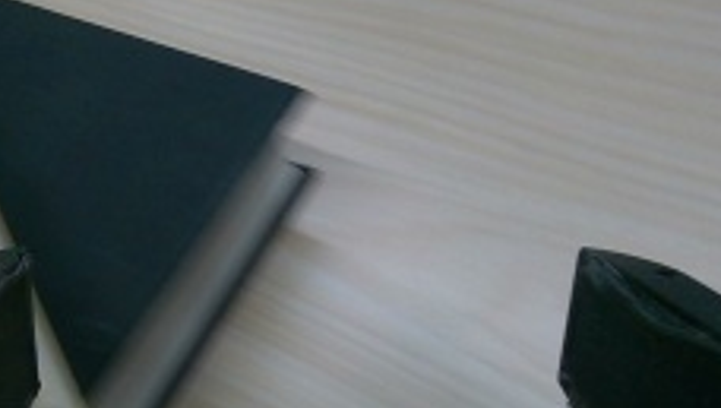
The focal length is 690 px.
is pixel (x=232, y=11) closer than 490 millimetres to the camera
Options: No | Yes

Yes

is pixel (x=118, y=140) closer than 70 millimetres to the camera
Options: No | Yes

No

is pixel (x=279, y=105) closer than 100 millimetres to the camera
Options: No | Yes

No

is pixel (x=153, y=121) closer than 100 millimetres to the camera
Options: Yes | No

No

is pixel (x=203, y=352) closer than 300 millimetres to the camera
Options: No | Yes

Yes

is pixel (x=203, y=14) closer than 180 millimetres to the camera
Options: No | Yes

No

